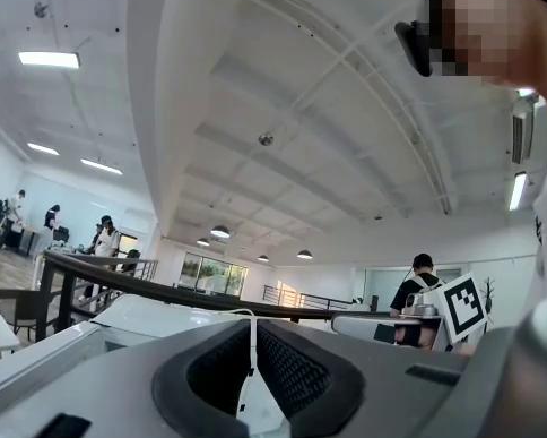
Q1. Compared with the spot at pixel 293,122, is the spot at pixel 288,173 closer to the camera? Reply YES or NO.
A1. NO

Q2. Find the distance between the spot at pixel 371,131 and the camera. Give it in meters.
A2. 2.35 m

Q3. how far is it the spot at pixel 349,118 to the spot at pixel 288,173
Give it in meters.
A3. 1.53 m

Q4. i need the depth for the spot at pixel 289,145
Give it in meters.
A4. 2.89 m

